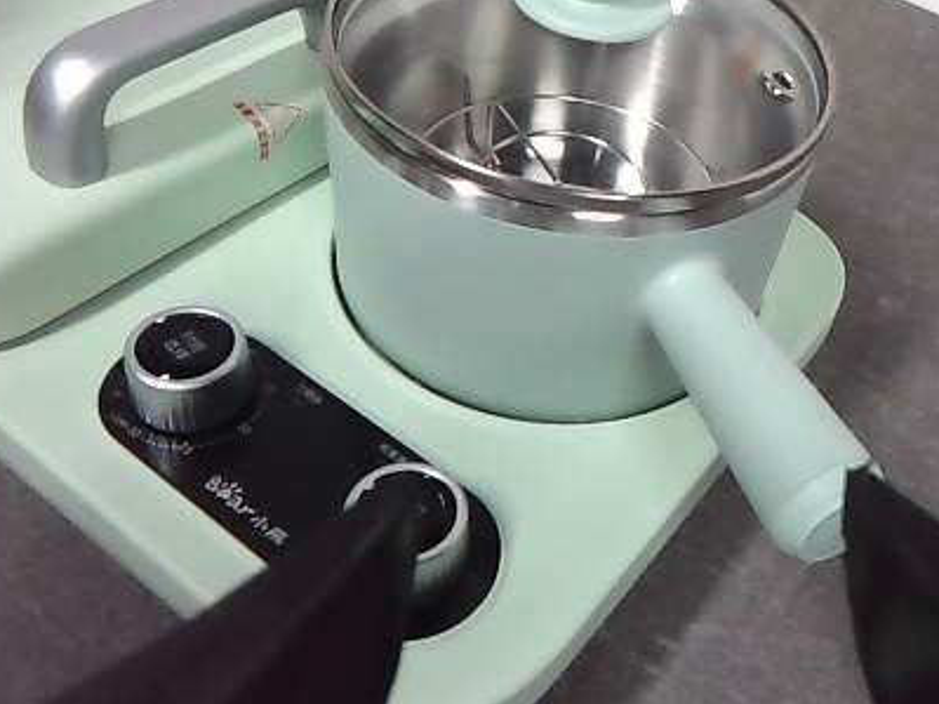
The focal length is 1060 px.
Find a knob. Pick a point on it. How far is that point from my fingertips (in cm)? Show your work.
Where the fingertips would meet: pixel (636, 508), depth: about 12.3 cm
Knob: pixel (189, 363), depth: about 30.3 cm
Ahead = object depth - fingertip depth = 30.3 - 12.3 = 18.0 cm
Right of the fingertips: about -12.6 cm
Down from the fingertips: about 0.2 cm
Straight-line distance = sqrt(ahead^2 + right^2 + down^2) = sqrt(18.0^2 + (-12.6)^2 + 0.2^2) = 22.0 cm
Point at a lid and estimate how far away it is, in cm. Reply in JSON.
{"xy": [471, 62], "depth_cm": 36.6}
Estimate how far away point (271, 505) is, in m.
0.295
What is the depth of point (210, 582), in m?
0.278
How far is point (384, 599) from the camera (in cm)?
10.7
